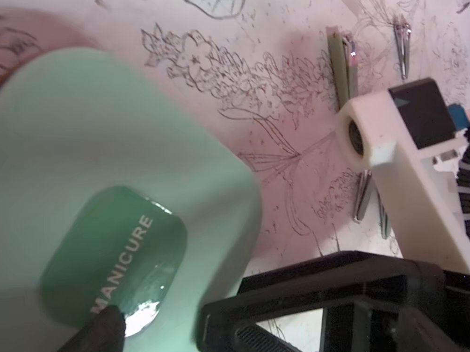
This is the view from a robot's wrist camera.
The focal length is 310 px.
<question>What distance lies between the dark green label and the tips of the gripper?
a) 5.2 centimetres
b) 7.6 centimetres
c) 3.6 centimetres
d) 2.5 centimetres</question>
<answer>a) 5.2 centimetres</answer>
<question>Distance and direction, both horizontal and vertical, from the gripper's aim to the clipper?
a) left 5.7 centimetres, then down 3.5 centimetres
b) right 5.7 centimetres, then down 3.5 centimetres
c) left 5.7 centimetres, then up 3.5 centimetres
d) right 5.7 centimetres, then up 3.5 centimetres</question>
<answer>d) right 5.7 centimetres, then up 3.5 centimetres</answer>
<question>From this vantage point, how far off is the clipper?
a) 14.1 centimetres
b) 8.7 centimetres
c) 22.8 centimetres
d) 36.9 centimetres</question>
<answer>c) 22.8 centimetres</answer>
